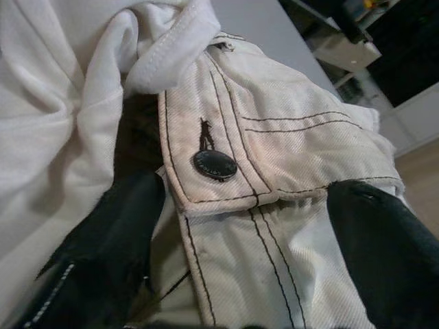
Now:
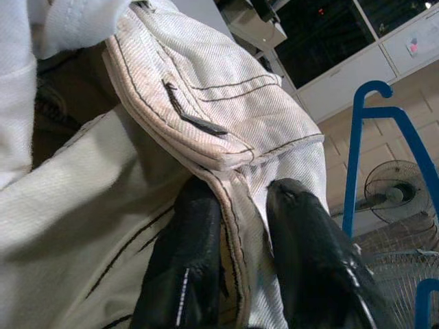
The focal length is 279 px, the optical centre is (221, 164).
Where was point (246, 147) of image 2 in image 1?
moved
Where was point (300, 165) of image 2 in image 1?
hidden
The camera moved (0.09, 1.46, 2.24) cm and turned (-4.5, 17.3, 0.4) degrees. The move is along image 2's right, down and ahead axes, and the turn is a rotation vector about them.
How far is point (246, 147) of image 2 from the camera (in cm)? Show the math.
In image 1: it moved, so can't triangulate
Depth by eye: about 9.9 cm
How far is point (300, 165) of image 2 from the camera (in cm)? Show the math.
In image 1: hidden, so can't triangulate
Depth by eye: about 12.4 cm
